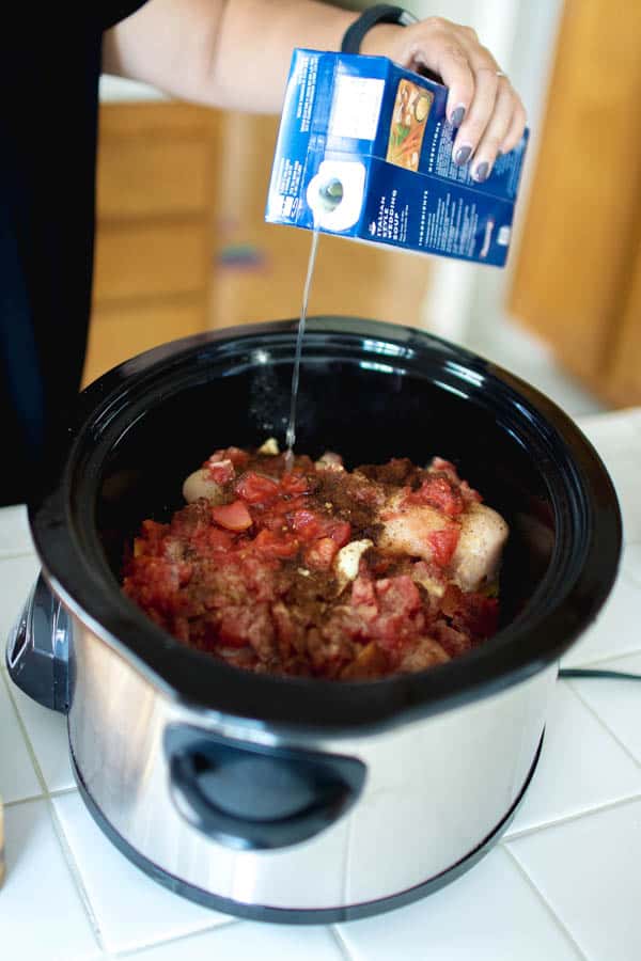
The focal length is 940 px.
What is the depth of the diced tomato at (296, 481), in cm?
91.7
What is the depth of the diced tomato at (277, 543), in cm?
83.2
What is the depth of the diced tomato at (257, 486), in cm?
89.7
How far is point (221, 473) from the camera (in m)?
0.914
